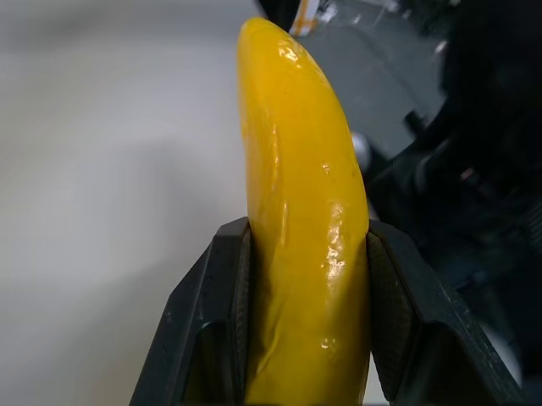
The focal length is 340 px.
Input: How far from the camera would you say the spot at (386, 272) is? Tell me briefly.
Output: About 0.068 m.
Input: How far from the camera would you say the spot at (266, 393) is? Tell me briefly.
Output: About 0.064 m.
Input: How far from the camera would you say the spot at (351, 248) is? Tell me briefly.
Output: About 0.072 m.
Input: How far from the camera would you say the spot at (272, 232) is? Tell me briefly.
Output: About 0.074 m.
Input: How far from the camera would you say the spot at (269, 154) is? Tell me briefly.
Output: About 0.079 m.
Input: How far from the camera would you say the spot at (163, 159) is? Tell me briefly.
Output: About 0.148 m.
